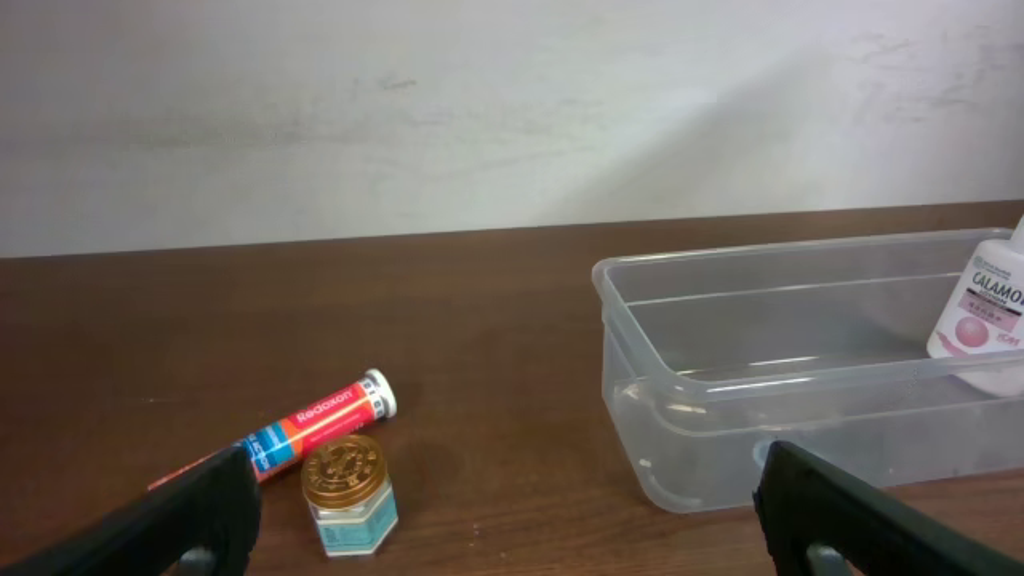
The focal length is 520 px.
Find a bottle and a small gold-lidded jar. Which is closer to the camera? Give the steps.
Bottle: pixel (980, 327), depth ≈ 34.0 cm
Small gold-lidded jar: pixel (346, 485), depth ≈ 25.4 cm
Depths: 25.4 < 34.0
Closer: small gold-lidded jar
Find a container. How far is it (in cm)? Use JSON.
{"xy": [765, 336], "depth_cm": 37.5}
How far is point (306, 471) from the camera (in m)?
0.268
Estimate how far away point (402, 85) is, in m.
0.539
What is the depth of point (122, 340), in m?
0.438
